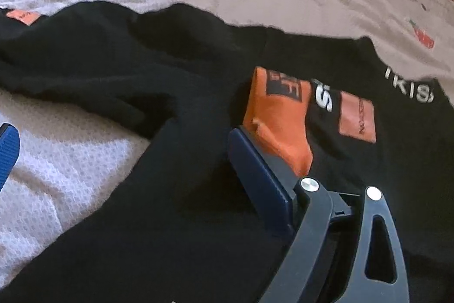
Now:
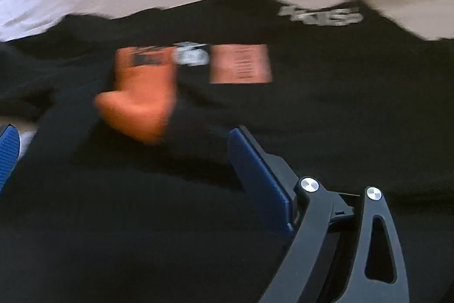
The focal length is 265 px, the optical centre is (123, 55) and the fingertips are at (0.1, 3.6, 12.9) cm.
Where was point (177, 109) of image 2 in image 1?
[314, 155]
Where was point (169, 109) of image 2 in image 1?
[310, 153]
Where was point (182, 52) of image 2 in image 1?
[319, 92]
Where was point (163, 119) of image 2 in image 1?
[307, 163]
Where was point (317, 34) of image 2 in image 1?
[408, 105]
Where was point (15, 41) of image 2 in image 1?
[105, 14]
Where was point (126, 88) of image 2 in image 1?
[266, 119]
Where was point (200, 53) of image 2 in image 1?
[327, 97]
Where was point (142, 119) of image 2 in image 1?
[291, 160]
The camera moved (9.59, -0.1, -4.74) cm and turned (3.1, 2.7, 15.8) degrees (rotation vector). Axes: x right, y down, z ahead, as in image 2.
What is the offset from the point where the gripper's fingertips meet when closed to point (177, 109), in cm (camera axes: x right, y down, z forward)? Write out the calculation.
In image 1: (314, 155)
Lens distortion: too large to triangulate
Depth by eye ≈ 17.9 cm
Right of the camera ≈ 3.7 cm
Down from the camera ≈ 3.8 cm
Offset = (right, down, depth) - fingertips = (3.7, 3.8, 17.9) - (0.1, 3.6, 12.9) = (3.6, 0.2, 5.0) cm
Between the fingers? no
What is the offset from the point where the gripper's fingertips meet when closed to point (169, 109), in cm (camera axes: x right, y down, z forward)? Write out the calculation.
In image 1: (310, 153)
Lens distortion: too large to triangulate
Depth by eye ≈ 17.9 cm
Right of the camera ≈ 3.2 cm
Down from the camera ≈ 3.8 cm
Offset = (right, down, depth) - fingertips = (3.2, 3.8, 17.9) - (0.1, 3.6, 12.9) = (3.1, 0.2, 5.0) cm
Between the fingers? no
